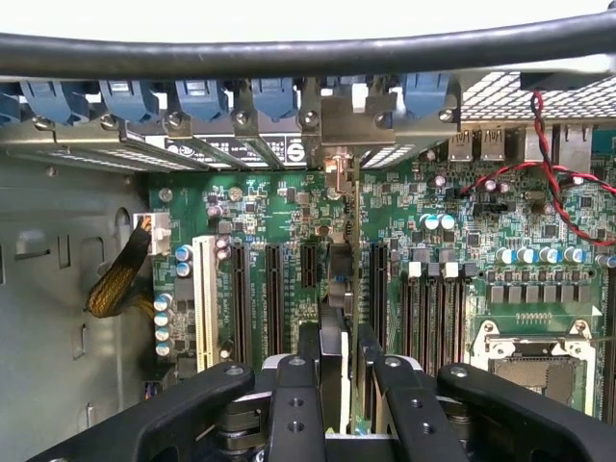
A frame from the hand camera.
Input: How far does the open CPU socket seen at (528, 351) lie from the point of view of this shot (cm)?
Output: Approximately 22.8 cm.
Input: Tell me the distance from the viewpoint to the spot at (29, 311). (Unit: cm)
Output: Approximately 14.1 cm.
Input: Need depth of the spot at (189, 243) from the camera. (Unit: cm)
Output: Approximately 22.7 cm.
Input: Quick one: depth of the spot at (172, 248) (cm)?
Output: Approximately 22.7 cm.
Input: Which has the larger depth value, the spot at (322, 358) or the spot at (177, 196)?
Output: The spot at (177, 196).
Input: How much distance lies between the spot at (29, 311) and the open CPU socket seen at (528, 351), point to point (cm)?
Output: Approximately 25.8 cm.
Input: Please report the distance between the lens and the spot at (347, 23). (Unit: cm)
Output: Approximately 7.0 cm.
